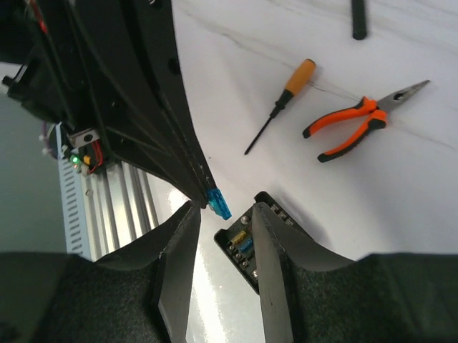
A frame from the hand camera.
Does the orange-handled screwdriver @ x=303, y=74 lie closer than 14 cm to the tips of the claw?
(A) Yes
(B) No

(B)

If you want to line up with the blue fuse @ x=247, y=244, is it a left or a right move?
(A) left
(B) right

(B)

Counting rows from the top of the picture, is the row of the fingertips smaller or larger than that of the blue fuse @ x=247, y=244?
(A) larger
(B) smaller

(B)

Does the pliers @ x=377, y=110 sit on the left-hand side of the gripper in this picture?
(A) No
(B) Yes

(A)

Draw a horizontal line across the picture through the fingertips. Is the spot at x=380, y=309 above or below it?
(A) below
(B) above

(A)

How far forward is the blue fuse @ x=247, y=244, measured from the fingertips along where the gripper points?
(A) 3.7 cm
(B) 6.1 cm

(B)

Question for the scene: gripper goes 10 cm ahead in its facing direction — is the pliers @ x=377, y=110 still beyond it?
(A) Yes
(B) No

(A)

